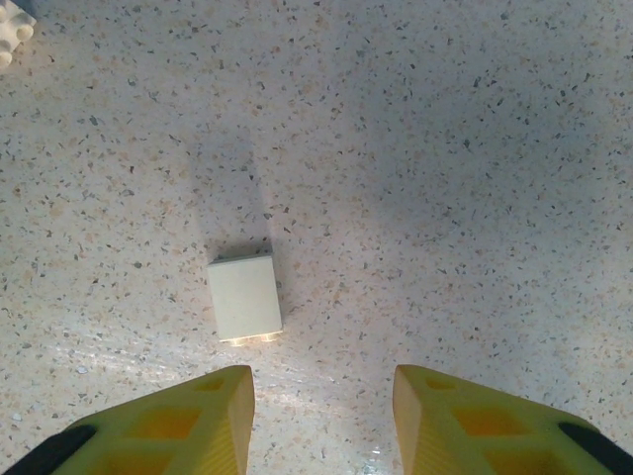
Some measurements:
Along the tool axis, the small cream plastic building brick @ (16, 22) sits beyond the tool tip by 12.9 centimetres.
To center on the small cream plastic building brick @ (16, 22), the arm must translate left.
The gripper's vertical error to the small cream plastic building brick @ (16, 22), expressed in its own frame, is 8.4 centimetres up.
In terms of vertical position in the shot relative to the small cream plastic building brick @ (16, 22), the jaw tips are further down.
